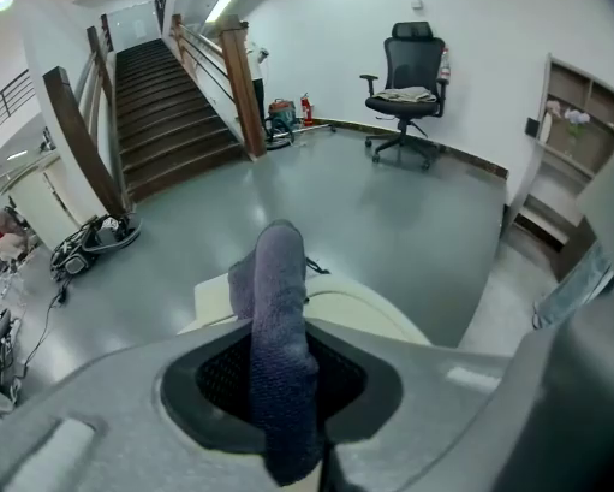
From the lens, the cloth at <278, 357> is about 7.5 cm away.
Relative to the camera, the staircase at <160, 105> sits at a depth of 141.8 cm.
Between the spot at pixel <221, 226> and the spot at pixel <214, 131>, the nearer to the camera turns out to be the spot at pixel <221, 226>.
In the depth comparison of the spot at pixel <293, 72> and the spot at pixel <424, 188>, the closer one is the spot at pixel <424, 188>.
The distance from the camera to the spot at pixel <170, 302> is 58.1 cm.
